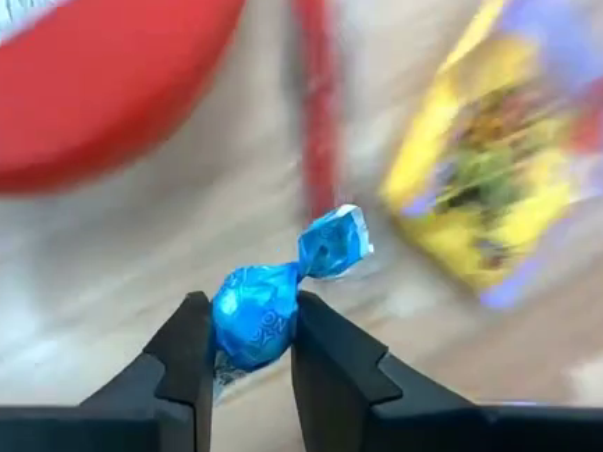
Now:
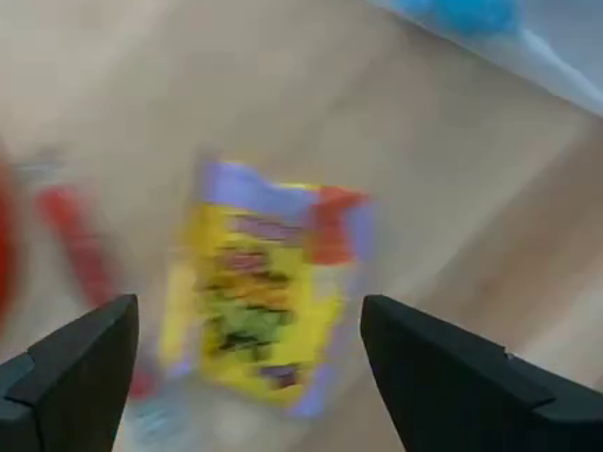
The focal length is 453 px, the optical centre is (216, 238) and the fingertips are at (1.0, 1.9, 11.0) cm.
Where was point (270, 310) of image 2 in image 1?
[514, 178]
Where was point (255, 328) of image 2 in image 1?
[494, 193]
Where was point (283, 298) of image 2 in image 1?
[524, 170]
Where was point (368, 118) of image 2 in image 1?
out of view
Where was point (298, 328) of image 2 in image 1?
[525, 210]
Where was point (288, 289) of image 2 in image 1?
[532, 163]
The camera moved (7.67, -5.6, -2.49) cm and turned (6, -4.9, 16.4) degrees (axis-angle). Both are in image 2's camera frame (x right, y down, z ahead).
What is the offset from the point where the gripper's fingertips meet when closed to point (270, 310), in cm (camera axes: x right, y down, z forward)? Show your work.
In image 1: (514, 178)
Lens distortion: small
Without the rotation = (514, 178) rotated by (-6, 4.9, -16.4) degrees = (542, 133)
Parallax in x = 542 - 270 = 272 px
Pixels from centre = 542 - 216 = 326 px
Depth = (focal length × move right - pixels from centre × move ahead) / parallax = (453 × 7.67 - 326 × (-2.49)) / 272 = (3474.51 - (-811.74)) / 272 = 4286.25 / 272 = 15.8 cm
Right of the camera = (x - centre x) × depth / focal length = (270 - 216) × 15.8 / 453 = 1.9 cm
Down from the camera = (y - centre y) × depth / focal length = (310 - 238) × 15.8 / 453 = 2.5 cm
Offset = (right, down, depth) - fingertips = (1.9, 2.5, 15.8) - (1.0, 1.9, 11.0) = (0.9, 0.6, 4.8) cm
Would the fingertips close on that exact spot? no
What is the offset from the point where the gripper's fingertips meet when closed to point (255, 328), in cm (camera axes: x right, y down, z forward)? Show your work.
In image 1: (494, 193)
Lens distortion: small
Without the rotation = (494, 193) rotated by (-6, 4.9, -16.4) degrees = (527, 153)
Parallax in x = 527 - 255 = 272 px
Pixels from centre = 527 - 216 = 311 px
Depth = (focal length × move right - pixels from centre × move ahead) / parallax = (453 × 7.67 - 311 × (-2.49)) / 272 = (3474.51 - (-774.39)) / 272 = 4248.9 / 272 = 15.6 cm
Right of the camera = (x - centre x) × depth / focal length = (255 - 216) × 15.6 / 453 = 1.3 cm
Down from the camera = (y - centre y) × depth / focal length = (328 - 238) × 15.6 / 453 = 3.1 cm
Offset = (right, down, depth) - fingertips = (1.3, 3.1, 15.6) - (1.0, 1.9, 11.0) = (0.3, 1.2, 4.6) cm
Would the fingertips close on that exact spot? no
